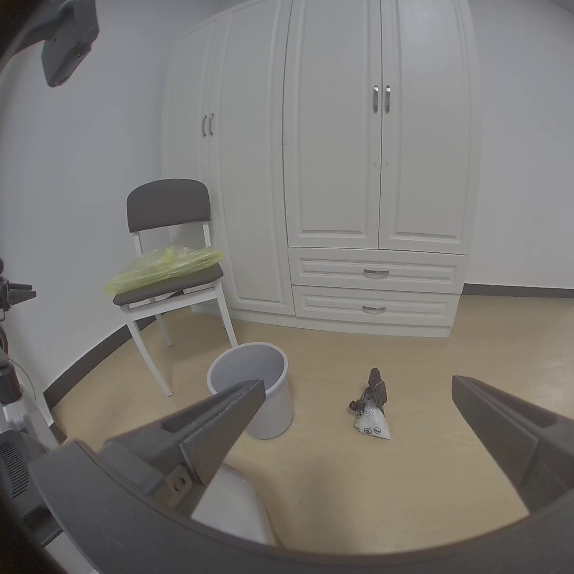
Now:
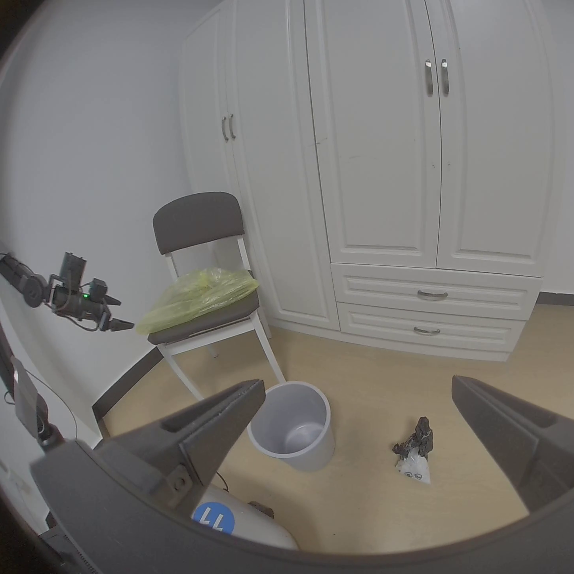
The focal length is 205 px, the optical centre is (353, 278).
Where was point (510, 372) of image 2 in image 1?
[453, 345]
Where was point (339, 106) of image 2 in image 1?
[304, 116]
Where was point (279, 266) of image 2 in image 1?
[240, 253]
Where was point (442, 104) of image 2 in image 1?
[384, 119]
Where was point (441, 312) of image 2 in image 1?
[385, 289]
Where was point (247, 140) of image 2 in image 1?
[223, 137]
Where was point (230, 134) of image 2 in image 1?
[209, 130]
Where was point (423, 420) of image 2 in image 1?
[374, 371]
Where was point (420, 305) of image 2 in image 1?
[366, 283]
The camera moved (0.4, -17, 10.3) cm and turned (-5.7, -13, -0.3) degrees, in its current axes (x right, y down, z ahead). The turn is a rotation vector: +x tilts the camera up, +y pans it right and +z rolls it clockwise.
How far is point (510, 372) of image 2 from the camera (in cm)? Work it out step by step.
In image 1: (453, 345)
Lens distortion: too large to triangulate
Estimated depth ≈ 72.9 cm
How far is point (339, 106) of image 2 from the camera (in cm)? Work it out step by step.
In image 1: (304, 116)
Lens distortion: too large to triangulate
Estimated depth ≈ 52.9 cm
